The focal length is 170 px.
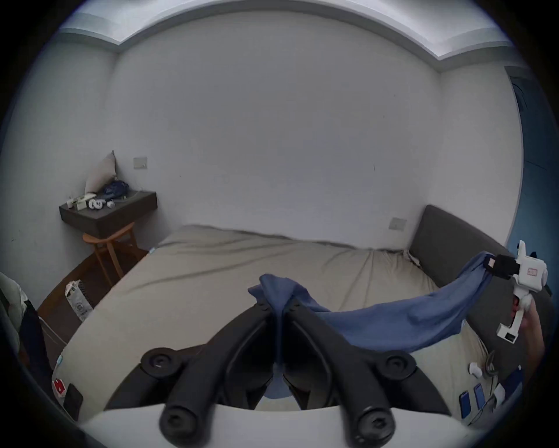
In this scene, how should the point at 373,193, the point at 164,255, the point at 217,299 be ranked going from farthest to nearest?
1. the point at 373,193
2. the point at 164,255
3. the point at 217,299

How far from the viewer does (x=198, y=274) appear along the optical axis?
2.378ft

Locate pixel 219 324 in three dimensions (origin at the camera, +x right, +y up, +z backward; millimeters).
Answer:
(-219, -363, -509)

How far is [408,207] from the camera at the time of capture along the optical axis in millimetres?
1099

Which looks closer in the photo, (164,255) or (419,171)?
(164,255)

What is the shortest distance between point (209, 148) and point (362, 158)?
1037 mm

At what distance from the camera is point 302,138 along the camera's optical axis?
952 mm

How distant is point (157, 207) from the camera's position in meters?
1.15

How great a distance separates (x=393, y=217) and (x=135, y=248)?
7.006 ft

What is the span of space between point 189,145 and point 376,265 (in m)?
1.55

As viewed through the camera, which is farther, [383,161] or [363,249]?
[363,249]

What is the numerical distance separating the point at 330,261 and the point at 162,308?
3.103 ft

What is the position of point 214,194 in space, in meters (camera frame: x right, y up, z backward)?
(-0.466, 0.213, -1.105)

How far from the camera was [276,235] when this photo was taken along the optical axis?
3.994 feet

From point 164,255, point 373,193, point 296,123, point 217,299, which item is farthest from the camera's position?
point 373,193

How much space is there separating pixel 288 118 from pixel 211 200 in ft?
2.51

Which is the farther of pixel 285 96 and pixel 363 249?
pixel 363 249

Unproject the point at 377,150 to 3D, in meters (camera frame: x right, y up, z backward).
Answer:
(0.683, 0.520, -0.950)

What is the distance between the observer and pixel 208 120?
2.966ft

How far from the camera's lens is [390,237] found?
1210 mm

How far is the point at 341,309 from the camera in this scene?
2.133 ft

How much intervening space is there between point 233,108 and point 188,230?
2.956ft

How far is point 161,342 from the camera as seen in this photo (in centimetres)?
36.9
